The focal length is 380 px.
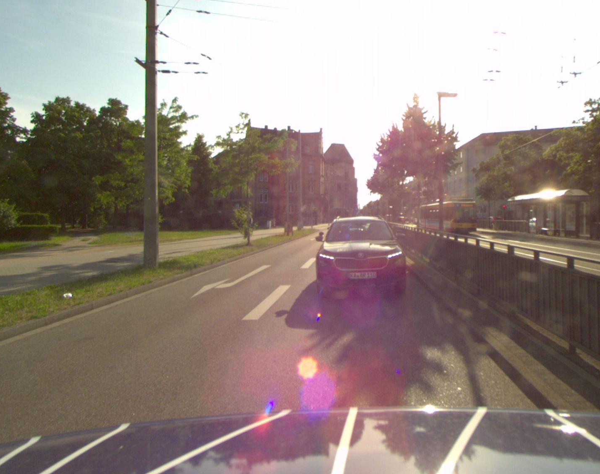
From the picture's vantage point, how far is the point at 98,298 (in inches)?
333

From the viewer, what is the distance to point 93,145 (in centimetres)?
4203

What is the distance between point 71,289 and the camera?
964 cm

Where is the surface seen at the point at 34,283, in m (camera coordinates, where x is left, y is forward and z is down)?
(6.46, 10.72, 1.11)

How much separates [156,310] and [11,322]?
2.07 m

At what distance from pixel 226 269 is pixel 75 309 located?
581 centimetres

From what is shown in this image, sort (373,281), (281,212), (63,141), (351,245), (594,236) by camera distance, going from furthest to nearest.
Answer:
(281,212), (63,141), (594,236), (351,245), (373,281)

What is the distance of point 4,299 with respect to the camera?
8.82 metres

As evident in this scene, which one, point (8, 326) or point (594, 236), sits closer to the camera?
point (8, 326)

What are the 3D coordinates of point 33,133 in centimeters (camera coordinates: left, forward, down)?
(2383, 3865, -970)

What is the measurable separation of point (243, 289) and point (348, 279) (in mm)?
3500

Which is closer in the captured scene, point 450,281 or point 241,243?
point 450,281

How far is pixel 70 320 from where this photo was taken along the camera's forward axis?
22.6 feet

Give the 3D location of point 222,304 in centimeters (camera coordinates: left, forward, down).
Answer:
(143, 795, 131)

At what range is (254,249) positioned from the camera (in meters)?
19.7

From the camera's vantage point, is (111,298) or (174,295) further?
(174,295)

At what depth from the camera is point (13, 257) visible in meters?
17.1

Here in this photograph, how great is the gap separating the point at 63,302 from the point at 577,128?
41.5 meters

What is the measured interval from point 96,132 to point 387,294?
133ft

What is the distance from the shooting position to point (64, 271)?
1281 cm

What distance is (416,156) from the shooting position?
14368mm

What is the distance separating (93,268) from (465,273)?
37.9 ft

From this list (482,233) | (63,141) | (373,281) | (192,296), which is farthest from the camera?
(63,141)
